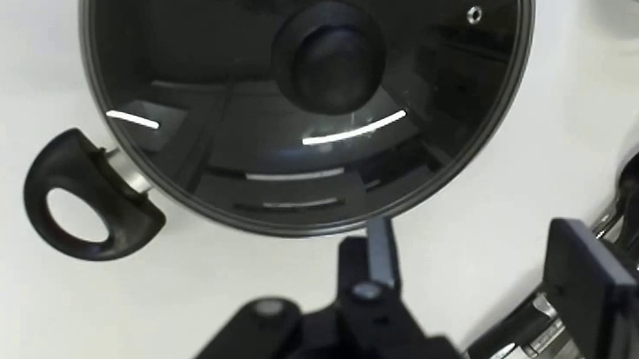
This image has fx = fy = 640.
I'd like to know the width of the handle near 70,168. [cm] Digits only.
7.5

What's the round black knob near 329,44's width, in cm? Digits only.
5.2

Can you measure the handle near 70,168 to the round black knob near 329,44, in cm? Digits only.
17.3

